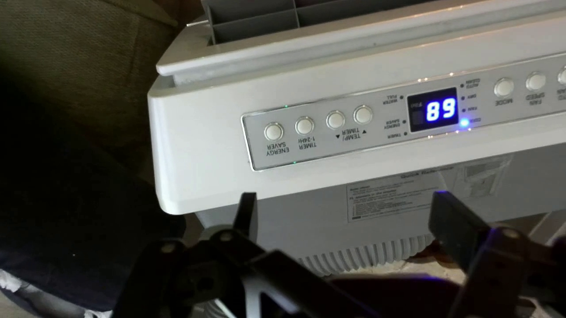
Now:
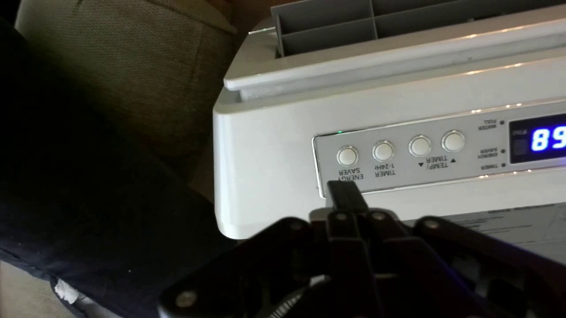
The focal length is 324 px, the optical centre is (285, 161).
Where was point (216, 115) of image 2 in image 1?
[151, 98]
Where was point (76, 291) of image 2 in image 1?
[18, 280]
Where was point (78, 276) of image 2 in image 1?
[19, 265]
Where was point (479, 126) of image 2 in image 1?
[383, 101]
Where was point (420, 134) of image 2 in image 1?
[335, 110]
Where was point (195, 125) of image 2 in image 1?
[139, 116]
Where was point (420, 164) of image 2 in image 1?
[337, 136]
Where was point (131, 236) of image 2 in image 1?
[74, 223]
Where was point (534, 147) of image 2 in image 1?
[428, 118]
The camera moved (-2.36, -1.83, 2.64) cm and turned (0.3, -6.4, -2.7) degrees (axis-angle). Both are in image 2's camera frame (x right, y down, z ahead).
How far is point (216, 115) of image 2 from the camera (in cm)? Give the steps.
In image 1: (151, 98)
Lens distortion: small
With the camera's turn undone = (151, 98) rotated by (-0.3, 6.4, 2.7) degrees = (195, 97)
Disparity in x = 195 - 216 = -21 px
Pixels from centre = 195 - 285 = -90 px
Depth = (focal length · move right - pixels from centre · move ahead) / disparity = (324 · (-2.36) - (-90) · 2.64) / (-21) = (-764.64 - (-237.6)) / (-21) = -527.04 / (-21) = 25.1 cm
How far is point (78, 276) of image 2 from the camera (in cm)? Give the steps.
In image 1: (19, 265)
Lens distortion: small
With the camera's turn undone = (19, 265) rotated by (-0.3, 6.4, 2.7) degrees = (70, 248)
Disparity in y = 248 - 276 = -28 px
Pixels from centre = 248 - 161 = 87 px
Depth = (focal length · move down - pixels from centre · move ahead) / disparity = (324 · (-1.83) - 87 · 2.64) / (-28) = (-592.92 - 229.68) / (-28) = -822.6 / (-28) = 29.4 cm
